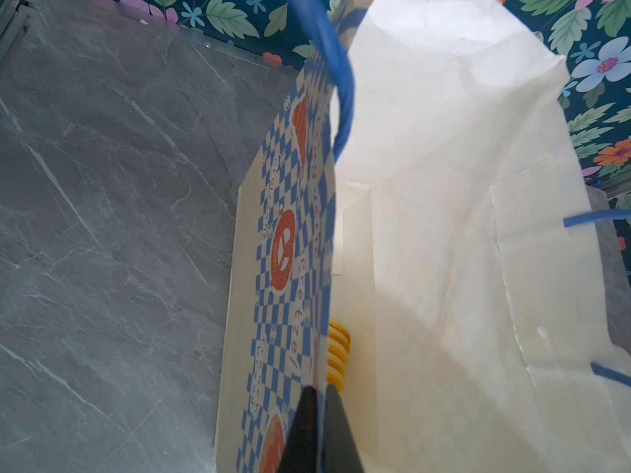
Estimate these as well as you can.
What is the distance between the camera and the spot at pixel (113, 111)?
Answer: 0.363 m
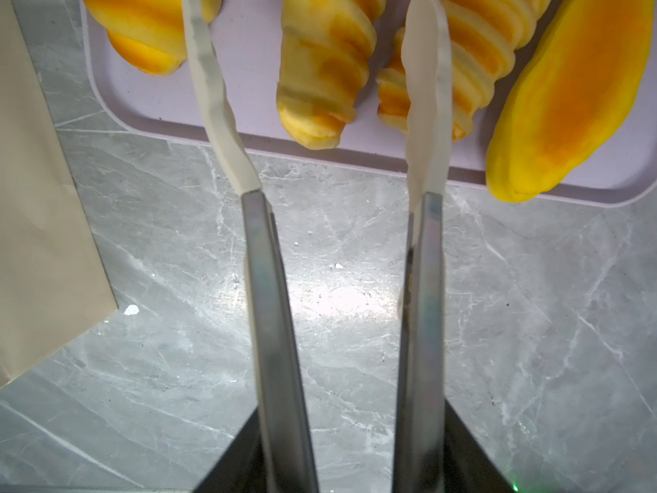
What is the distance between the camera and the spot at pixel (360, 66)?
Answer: 0.136 m
